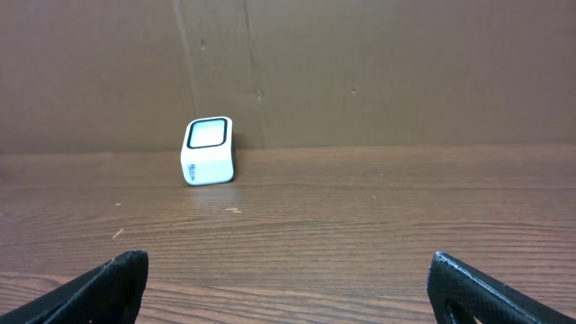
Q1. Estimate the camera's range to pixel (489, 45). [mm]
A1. around 505 mm

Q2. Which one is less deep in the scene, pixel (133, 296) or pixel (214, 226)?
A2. pixel (133, 296)

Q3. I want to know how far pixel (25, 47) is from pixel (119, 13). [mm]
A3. around 269 mm

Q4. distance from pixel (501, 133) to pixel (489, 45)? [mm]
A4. around 172 mm

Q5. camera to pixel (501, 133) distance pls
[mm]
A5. around 562 mm

